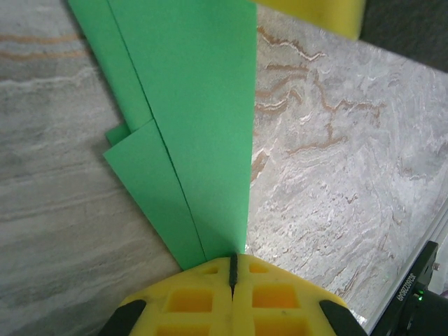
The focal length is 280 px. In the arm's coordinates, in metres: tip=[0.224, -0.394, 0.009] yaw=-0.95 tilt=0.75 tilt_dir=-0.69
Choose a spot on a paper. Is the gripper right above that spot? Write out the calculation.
Paper: at (189, 119)
Spot straight below the gripper: (227, 269)
Offset right in the picture ~ -0.015 m
Offset up in the picture ~ 0.053 m
Picture right, in the arm's axes = (cos(yaw), sin(yaw)) = (cos(-0.95), sin(-0.95)) = (0.582, -0.813)
Picture up, in the arm's axes = (-sin(yaw), cos(yaw)) = (0.813, 0.582)
Move = offset right * picture right + offset up * picture up = -0.015 * (0.582, -0.813) + 0.053 * (0.813, 0.582) = (0.034, 0.043) m
Goal = tip + move = (0.224, -0.394) + (0.034, 0.043) = (0.258, -0.351) m
Length of the move = sqrt(0.034**2 + 0.043**2) = 0.055 m
Lined up (within 0.02 m)? 0.055 >= 0.02, so no
